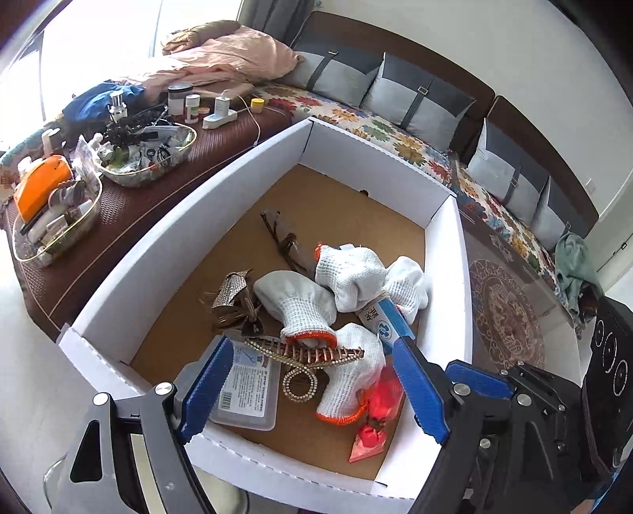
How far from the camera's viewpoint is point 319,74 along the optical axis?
1.004 m

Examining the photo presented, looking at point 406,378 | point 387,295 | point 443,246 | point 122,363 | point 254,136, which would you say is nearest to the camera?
point 406,378

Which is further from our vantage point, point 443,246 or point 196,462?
point 443,246

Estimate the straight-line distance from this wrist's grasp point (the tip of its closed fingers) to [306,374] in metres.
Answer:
0.102

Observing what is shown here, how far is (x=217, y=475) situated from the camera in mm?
96

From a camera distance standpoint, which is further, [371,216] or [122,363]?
[371,216]

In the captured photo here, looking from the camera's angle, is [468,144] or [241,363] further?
[468,144]

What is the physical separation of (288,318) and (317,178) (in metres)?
0.313

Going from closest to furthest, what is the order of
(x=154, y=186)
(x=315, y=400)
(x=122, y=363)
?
(x=122, y=363)
(x=315, y=400)
(x=154, y=186)

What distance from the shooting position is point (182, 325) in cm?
23.1

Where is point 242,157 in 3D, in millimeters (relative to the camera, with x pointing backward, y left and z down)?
(-260, 80, -140)

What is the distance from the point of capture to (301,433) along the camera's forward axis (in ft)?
0.668

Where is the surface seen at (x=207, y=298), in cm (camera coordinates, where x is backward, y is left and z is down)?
(-25.7, 11.6, 2.6)

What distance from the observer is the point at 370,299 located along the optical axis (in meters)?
0.250

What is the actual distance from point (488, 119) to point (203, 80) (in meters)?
1.524

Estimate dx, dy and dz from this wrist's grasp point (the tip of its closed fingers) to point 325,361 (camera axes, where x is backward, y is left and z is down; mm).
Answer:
(-70, -13, 40)

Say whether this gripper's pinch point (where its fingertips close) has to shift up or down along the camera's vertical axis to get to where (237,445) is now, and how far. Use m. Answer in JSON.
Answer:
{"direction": "down", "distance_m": 0.087}

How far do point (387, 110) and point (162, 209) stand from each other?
1243 mm

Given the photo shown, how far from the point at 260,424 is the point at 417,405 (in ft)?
0.486

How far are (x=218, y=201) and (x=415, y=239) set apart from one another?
34.8 centimetres

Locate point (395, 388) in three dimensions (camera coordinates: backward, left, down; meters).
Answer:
(-0.206, -0.081, 0.109)

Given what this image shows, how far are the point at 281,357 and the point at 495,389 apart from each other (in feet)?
0.575

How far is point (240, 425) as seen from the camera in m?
0.173

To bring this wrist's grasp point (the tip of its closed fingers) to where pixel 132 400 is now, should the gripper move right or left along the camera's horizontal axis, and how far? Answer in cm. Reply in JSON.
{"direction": "left", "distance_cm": 6.6}

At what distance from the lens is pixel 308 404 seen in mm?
221

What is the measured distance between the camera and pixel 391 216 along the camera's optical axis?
1.439 ft

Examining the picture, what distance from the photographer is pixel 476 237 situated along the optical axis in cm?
54.1
